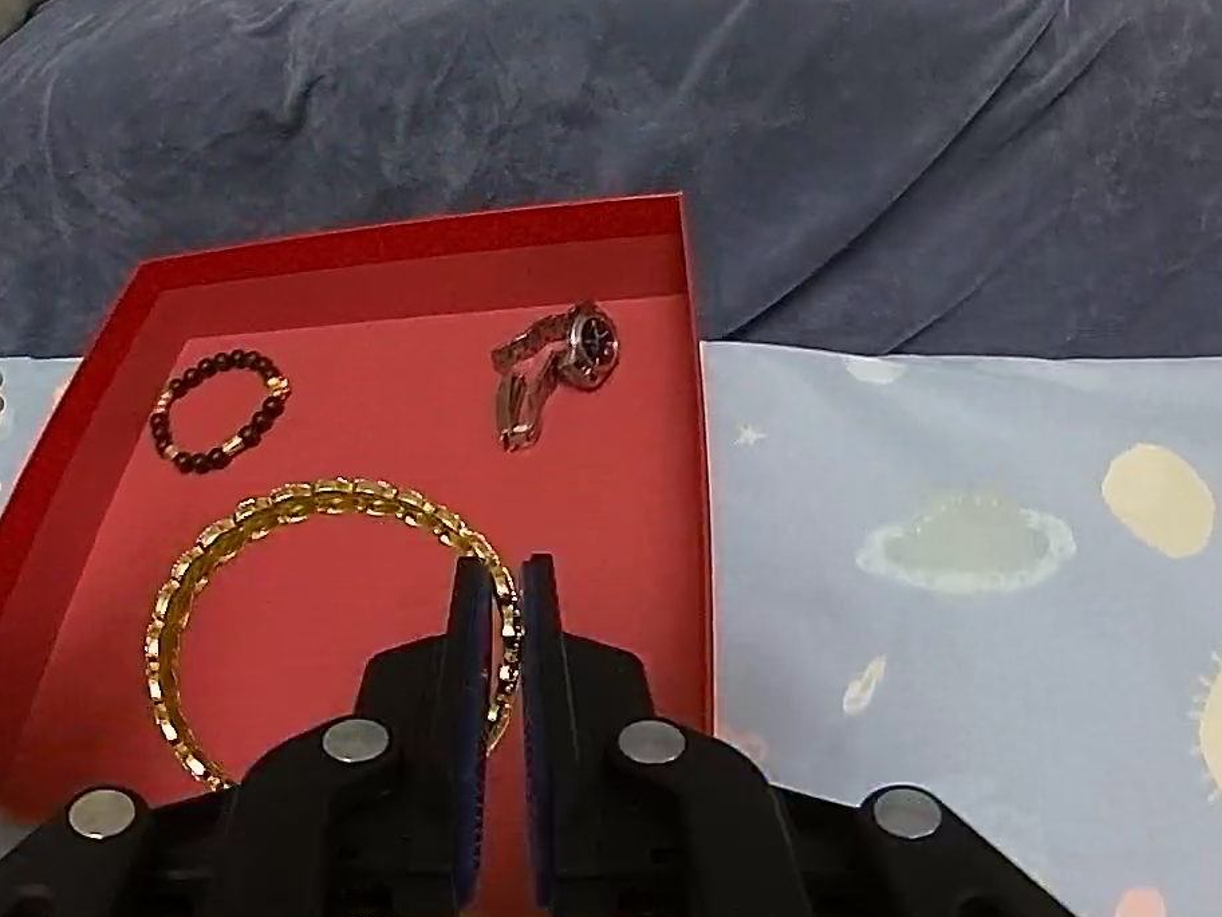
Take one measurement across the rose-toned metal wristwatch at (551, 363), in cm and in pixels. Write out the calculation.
Physical size ≈ 5.5 cm
Endpoints: (495, 412), (608, 316)
Size in the image = √((608 - 495)² + (412 - 316)²) = 148 px
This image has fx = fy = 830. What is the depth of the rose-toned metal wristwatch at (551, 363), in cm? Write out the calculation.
Depth = focal length · physical size / size in the image = 830 · 5.5 / 148 = 30.8 cm
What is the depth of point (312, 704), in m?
0.240
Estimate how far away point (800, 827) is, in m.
0.071
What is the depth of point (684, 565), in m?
0.246
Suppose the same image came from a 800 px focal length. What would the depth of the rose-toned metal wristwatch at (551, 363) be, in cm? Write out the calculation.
Depth = focal length · physical size / size in the image = 800 · 5.5 / 148 = 29.7 cm
